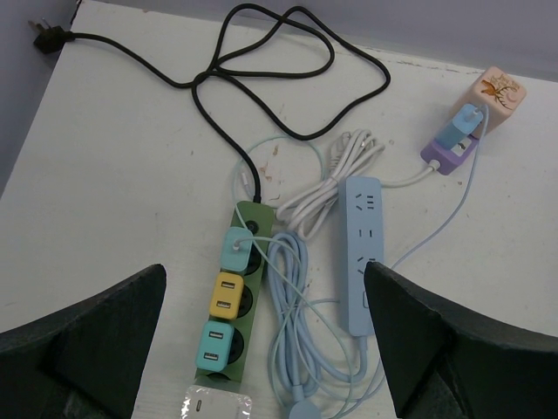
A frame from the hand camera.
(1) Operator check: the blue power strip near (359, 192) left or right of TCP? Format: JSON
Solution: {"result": "right"}
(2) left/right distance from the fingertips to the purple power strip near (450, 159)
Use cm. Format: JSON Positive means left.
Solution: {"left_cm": -22.4}
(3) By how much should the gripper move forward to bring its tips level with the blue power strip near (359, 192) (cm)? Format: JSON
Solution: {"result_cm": 19.1}
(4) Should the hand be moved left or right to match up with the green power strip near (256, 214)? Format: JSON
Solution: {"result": "left"}
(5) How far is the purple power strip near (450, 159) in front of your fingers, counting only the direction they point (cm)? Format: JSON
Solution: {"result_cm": 26.0}
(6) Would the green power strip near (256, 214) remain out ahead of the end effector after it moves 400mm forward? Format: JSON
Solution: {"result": false}
